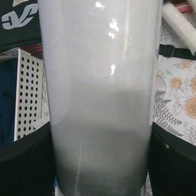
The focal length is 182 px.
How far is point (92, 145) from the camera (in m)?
0.09
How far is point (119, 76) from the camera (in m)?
0.08
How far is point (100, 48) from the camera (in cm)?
7.5
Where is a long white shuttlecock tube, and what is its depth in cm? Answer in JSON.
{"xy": [101, 78], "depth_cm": 7.9}
